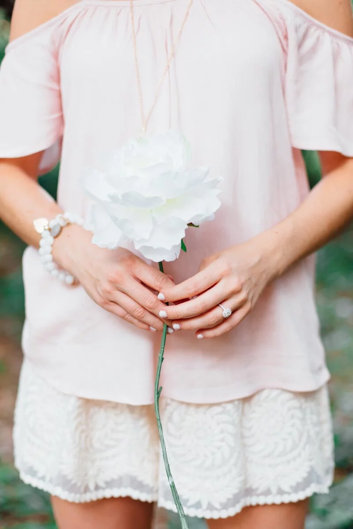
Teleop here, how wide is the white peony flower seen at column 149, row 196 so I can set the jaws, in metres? 0.131 metres
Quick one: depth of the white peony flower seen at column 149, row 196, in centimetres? 83.2 centimetres
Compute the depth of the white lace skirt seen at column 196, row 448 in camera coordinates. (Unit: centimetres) 102.6 centimetres
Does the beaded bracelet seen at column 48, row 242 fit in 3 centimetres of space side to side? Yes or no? no
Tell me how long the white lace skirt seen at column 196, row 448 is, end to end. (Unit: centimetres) 39.1 centimetres
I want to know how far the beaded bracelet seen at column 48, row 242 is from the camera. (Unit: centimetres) 104.1 centimetres
